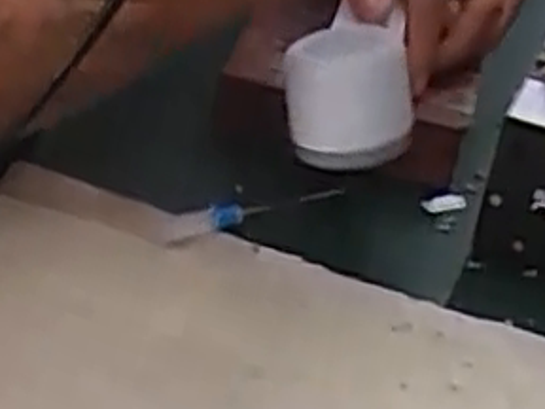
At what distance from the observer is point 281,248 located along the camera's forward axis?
1.917 ft

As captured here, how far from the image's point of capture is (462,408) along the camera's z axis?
20.71 inches

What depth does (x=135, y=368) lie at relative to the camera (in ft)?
1.663

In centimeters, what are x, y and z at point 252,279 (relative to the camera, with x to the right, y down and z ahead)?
(-0.9, 3.5, 56.8)

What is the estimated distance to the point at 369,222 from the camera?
2.036 feet

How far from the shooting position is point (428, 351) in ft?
1.799

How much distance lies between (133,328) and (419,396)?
0.414ft

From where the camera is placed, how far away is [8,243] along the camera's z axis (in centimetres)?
56.3

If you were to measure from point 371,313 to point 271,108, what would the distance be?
11.2 cm

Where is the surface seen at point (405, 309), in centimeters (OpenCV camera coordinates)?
(6.1, 4.8, 56.2)

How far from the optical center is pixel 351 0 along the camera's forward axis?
628 mm

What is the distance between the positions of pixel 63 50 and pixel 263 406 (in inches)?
6.59

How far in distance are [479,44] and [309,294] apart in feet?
0.643

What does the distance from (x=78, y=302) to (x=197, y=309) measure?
53 mm

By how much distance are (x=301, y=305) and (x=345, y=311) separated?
0.020m

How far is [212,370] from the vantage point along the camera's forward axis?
0.513 meters

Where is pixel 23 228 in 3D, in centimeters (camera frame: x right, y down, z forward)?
(-11.8, 1.1, 57.2)

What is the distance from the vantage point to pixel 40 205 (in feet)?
1.926
